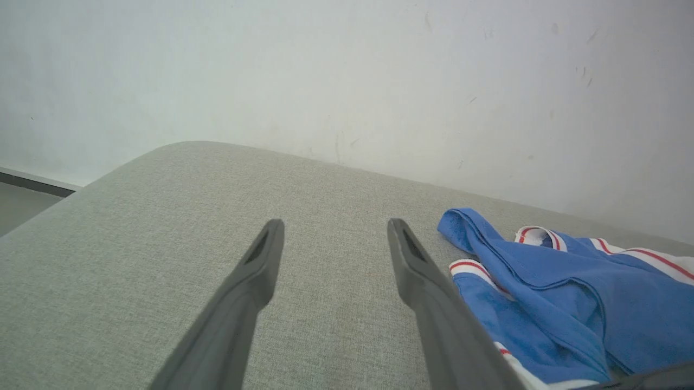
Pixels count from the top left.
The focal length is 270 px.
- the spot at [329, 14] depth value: 0.446 m
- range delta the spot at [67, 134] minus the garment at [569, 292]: 0.483 m
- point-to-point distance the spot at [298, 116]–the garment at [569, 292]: 0.501 m
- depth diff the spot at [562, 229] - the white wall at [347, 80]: -0.136 m
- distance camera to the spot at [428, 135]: 0.530 m
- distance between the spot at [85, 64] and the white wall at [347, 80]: 0.588 m
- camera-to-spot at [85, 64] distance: 0.561 m
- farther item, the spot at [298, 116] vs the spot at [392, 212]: the spot at [298, 116]
